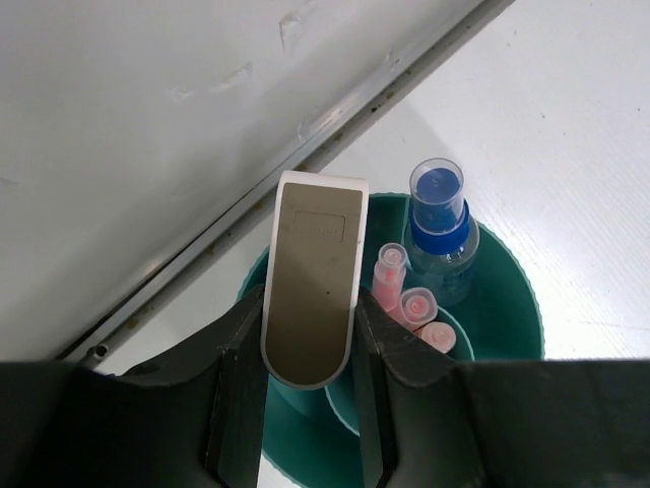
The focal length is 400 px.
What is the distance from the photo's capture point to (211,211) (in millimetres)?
288

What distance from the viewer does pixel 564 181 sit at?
27.8 cm

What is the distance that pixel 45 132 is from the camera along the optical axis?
4.63 inches

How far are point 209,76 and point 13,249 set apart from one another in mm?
103

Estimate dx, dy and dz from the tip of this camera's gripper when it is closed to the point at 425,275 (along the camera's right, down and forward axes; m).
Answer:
(0.047, -0.006, 0.019)

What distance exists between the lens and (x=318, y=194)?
0.397 feet

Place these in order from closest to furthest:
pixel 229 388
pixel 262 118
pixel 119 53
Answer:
pixel 229 388, pixel 119 53, pixel 262 118

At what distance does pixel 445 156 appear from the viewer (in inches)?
10.86

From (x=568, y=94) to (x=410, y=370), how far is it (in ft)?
0.951

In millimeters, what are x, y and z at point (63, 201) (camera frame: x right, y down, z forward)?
(-103, -19, 153)

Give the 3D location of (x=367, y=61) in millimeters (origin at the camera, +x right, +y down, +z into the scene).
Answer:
(27, -127, 267)

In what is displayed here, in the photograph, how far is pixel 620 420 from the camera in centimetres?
3.1

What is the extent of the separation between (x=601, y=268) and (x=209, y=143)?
275mm

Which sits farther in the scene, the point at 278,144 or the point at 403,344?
the point at 278,144

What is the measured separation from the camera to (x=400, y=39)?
278 millimetres

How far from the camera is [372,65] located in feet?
0.913

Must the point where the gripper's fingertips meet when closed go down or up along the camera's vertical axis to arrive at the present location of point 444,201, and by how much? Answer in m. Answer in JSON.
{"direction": "up", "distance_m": 0.032}

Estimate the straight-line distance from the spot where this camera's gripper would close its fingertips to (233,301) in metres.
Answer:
0.140

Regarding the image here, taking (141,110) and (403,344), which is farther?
(141,110)

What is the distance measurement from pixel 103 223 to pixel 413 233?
0.479ft

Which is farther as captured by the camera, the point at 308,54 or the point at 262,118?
the point at 262,118

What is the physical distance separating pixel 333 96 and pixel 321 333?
0.657 feet

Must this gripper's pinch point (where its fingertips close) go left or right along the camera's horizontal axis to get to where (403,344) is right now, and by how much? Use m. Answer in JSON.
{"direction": "right", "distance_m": 0.023}

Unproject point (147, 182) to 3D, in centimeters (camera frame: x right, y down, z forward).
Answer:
(-8.5, -3.2, 18.8)

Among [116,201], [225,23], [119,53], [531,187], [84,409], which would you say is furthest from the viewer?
[531,187]

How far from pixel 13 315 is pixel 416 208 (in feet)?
0.689

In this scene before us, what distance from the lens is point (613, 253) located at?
0.280 meters
